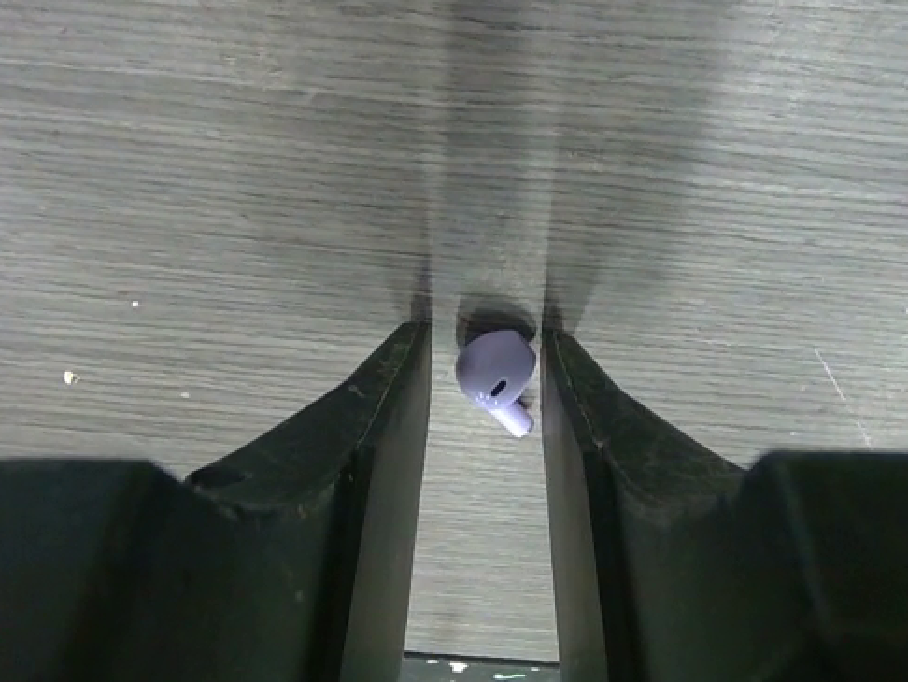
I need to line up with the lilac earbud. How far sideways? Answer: Roughly 0.3cm right.
